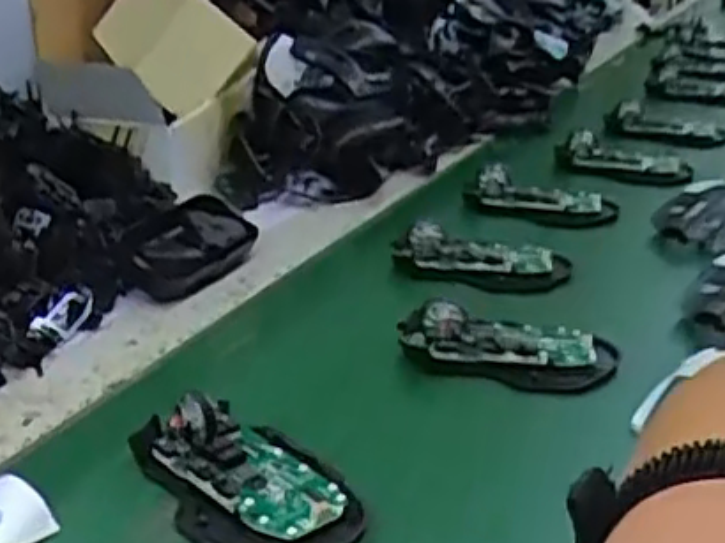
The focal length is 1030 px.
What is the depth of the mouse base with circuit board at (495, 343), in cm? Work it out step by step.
Edge pixels: (397, 323), (615, 374)
Physical size ~ 12.2 cm
Size in the image = sqrt((615 - 397)**2 + (374 - 323)**2) = 224 px
Distance from the camera = focal length * physical size / size in the image = 1030 * 12.2 / 224 = 56.1 cm
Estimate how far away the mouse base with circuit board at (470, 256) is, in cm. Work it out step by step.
Edge pixels: (392, 243), (570, 278)
Physical size ~ 12.1 cm
Size in the image = sqrt((570 - 392)**2 + (278 - 243)**2) = 181 px
Distance from the camera = focal length * physical size / size in the image = 1030 * 12.1 / 181 = 68.9 cm
